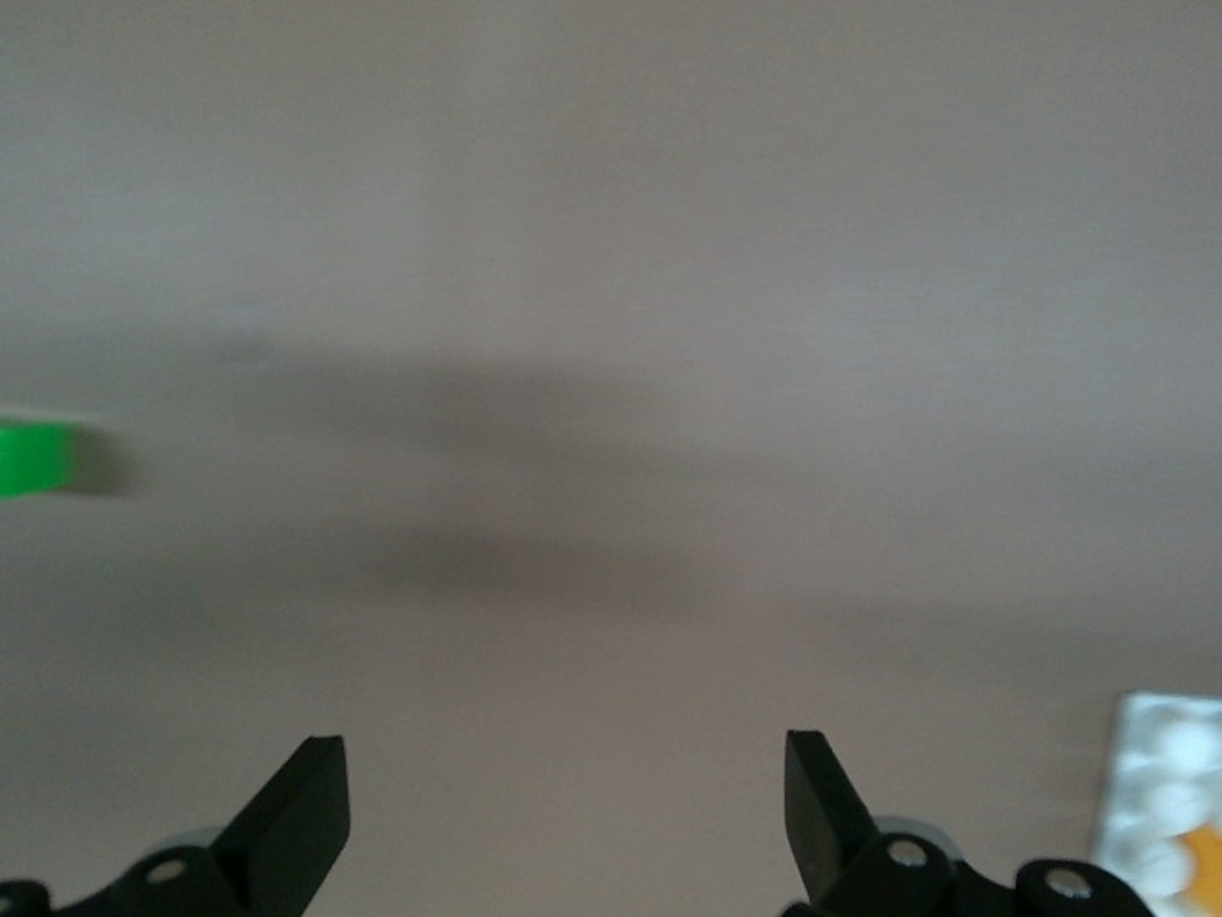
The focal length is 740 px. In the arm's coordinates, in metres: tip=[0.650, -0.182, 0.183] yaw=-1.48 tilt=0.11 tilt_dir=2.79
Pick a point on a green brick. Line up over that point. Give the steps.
Green brick: at (37, 459)
Going straight down, the gripper lands at: (613, 523)
Offset right in the picture ~ -0.264 m
Offset up in the picture ~ 0.038 m
Picture right, in the arm's axes = (cos(yaw), sin(yaw)) = (cos(-1.48), sin(-1.48)) = (0.091, -0.996)
Picture up, in the arm's axes = (-sin(yaw), cos(yaw)) = (0.996, 0.091)
Move = offset right * picture right + offset up * picture up = -0.264 * (0.091, -0.996) + 0.038 * (0.996, 0.091) = (0.014, 0.266) m
Goal = tip + move = (0.650, -0.182) + (0.014, 0.266) = (0.664, 0.084) m
Length of the move = sqrt(0.014**2 + 0.266**2) = 0.266 m
Already lined up (within 0.02 m)? 0.266 >= 0.02, so no
